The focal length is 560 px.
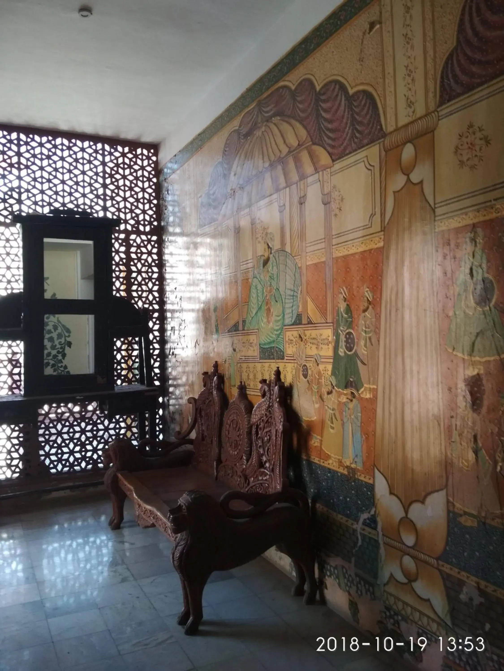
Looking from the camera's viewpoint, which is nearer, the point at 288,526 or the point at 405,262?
the point at 405,262

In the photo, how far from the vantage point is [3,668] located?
233cm

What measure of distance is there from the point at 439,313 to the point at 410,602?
1.18 meters

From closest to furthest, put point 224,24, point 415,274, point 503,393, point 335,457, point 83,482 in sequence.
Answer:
point 503,393 < point 415,274 < point 335,457 < point 224,24 < point 83,482

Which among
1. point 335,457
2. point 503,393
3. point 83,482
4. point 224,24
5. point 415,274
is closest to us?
point 503,393

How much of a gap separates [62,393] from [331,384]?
2484 millimetres

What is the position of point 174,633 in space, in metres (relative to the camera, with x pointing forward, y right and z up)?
(2.59, -0.36, -1.37)

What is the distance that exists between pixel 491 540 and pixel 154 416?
10.9ft

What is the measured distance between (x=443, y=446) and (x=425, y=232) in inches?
32.6

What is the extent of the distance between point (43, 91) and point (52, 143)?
2.52 ft

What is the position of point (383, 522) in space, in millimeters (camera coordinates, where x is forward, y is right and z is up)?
(2439, 567, -809)

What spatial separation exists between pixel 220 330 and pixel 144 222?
184 cm

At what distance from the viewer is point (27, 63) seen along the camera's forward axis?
3.87m

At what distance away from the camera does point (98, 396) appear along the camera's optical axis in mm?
4520

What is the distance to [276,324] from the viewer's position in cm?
331

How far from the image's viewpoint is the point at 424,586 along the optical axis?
2215 mm

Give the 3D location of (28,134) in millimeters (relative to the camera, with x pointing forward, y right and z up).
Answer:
(4949, -1958, 1765)

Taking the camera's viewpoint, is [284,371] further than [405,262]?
Yes

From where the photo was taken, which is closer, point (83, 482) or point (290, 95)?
point (290, 95)

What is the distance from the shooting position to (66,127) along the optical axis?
500 centimetres

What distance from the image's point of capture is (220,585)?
309 centimetres

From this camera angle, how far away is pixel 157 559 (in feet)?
11.3

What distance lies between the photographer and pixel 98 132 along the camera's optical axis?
5121 millimetres
